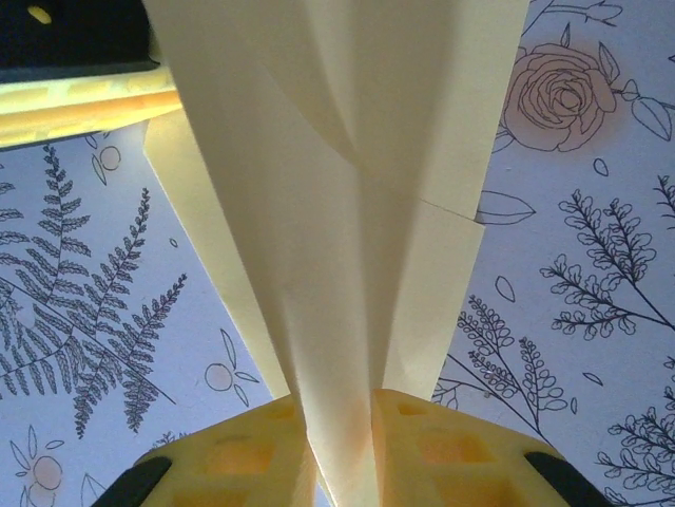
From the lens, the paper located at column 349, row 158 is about 9.6 cm away.
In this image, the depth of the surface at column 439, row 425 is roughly 7.3 cm.
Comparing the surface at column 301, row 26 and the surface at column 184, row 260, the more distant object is the surface at column 184, row 260.
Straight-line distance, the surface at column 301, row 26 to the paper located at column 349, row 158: 3.1 cm.
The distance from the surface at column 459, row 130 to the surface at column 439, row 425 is 6.9 cm.
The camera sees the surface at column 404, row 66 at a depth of 9.8 cm.
